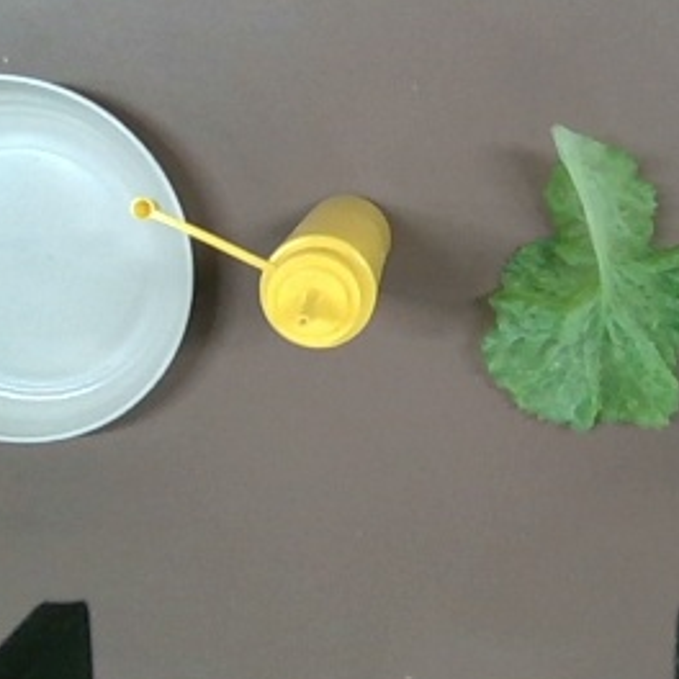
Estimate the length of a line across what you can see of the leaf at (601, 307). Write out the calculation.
Physical size ≈ 13.8 cm
Edges: (559, 422), (648, 183)
Size in pixels = √((648 - 559)² + (422 - 183)²) = 255 px
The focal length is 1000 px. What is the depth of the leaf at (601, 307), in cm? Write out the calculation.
Depth = focal length × physical size / size in pixels = 1000 × 13.8 / 255 = 54.1 cm
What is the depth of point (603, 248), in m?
0.507
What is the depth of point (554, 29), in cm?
52.0
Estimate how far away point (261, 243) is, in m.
0.544
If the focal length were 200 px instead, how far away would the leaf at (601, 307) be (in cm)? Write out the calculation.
Depth = focal length × physical size / size in pixels = 200 × 13.8 / 255 = 10.8 cm
